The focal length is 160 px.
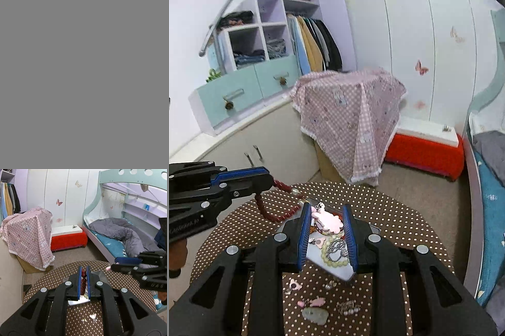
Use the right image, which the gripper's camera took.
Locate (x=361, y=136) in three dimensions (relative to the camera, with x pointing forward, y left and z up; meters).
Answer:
(0.856, -0.137, 0.171)

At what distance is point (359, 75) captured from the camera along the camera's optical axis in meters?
0.980

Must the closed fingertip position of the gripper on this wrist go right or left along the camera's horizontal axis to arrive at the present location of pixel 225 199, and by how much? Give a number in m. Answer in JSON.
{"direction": "left", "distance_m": 0.076}

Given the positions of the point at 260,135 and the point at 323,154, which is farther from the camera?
the point at 323,154

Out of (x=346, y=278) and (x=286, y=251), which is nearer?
(x=286, y=251)

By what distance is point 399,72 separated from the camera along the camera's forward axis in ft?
3.817

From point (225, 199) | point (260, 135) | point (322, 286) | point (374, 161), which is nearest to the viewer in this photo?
point (225, 199)

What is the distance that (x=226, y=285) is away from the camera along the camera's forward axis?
0.127ft

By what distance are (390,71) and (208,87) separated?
139.1cm

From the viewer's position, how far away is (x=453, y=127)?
1.166 metres

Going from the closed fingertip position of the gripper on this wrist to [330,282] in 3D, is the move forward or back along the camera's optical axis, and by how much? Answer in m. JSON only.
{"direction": "forward", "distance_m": 0.086}

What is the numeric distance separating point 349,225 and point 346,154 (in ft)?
3.122

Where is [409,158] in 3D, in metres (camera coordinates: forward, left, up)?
(1.273, -0.626, 0.085)

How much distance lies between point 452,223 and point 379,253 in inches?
48.65

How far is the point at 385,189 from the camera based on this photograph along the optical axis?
1257mm

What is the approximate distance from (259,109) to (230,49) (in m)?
0.435

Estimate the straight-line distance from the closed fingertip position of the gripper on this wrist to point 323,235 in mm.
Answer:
171

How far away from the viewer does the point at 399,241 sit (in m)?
0.257

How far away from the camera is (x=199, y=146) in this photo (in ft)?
2.004

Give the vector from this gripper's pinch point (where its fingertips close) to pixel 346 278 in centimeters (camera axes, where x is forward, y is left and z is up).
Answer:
(4.1, -2.2, -10.4)

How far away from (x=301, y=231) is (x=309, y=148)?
1.162 metres

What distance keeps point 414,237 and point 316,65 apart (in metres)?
1.213

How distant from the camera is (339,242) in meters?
0.258

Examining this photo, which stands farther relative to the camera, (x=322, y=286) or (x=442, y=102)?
(x=442, y=102)

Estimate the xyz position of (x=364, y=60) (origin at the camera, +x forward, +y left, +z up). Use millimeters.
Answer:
(1225, -268, 997)

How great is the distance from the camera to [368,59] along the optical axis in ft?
3.962

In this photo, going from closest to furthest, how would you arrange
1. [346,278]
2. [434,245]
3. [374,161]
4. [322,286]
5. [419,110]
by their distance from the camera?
[346,278] < [322,286] < [434,245] < [374,161] < [419,110]
